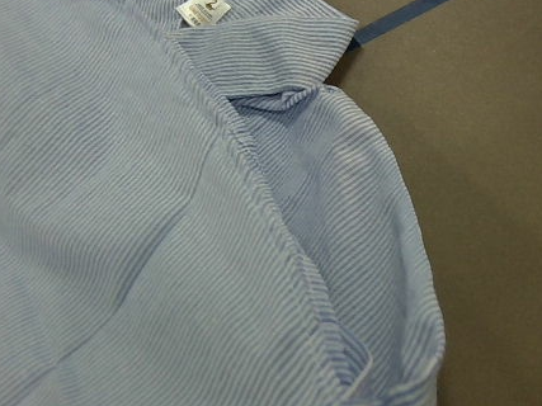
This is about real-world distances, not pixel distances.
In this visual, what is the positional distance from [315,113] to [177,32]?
97 millimetres

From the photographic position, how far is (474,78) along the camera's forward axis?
0.273m

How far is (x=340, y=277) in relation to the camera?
233 millimetres

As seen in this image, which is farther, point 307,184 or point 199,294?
point 307,184

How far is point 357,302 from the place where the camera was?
22.7 centimetres

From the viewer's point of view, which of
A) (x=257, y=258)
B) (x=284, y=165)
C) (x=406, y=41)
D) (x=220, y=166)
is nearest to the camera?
(x=257, y=258)

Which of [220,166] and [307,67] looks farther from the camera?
[307,67]

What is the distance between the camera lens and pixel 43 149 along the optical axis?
0.908ft

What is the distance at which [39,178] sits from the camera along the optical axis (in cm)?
27.6

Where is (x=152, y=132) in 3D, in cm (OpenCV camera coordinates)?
(-5.3, -3.2, 26.8)

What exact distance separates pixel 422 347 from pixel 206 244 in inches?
3.72

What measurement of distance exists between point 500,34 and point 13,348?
0.269 meters

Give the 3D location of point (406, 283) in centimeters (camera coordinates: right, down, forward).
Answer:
(5.0, 3.0, 21.6)

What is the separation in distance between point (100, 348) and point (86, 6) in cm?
17.6

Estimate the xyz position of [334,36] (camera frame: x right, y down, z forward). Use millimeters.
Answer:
(32, -84, 290)

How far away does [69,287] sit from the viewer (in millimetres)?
265

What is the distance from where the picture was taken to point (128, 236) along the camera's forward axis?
0.252 meters

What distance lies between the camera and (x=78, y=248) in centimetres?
26.0

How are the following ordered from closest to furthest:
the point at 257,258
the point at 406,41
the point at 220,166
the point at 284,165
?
the point at 257,258, the point at 220,166, the point at 284,165, the point at 406,41

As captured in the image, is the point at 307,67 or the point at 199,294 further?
the point at 307,67

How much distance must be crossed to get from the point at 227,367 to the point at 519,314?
11.6 centimetres

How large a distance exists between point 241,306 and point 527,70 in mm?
172

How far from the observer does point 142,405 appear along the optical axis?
23.6cm
